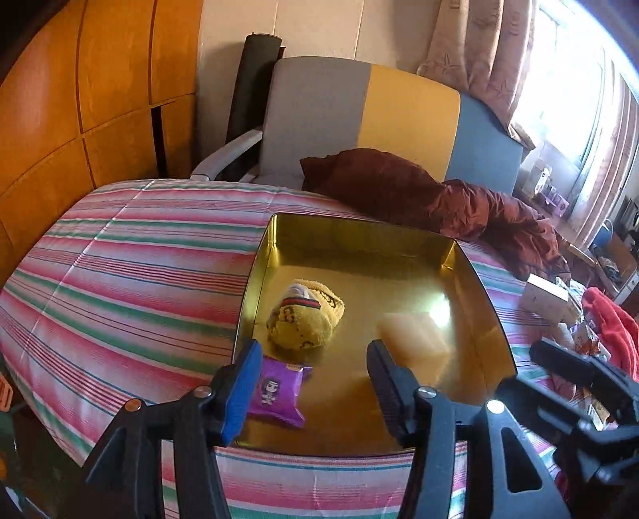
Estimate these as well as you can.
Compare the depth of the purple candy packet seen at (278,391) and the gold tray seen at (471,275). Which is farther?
the gold tray

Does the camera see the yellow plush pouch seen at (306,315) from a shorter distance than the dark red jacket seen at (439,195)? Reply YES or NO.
YES

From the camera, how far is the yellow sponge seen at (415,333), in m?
0.175 m

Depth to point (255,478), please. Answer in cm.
14.8 cm

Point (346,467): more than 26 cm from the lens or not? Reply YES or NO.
NO

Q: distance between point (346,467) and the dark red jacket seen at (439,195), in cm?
39.1 cm

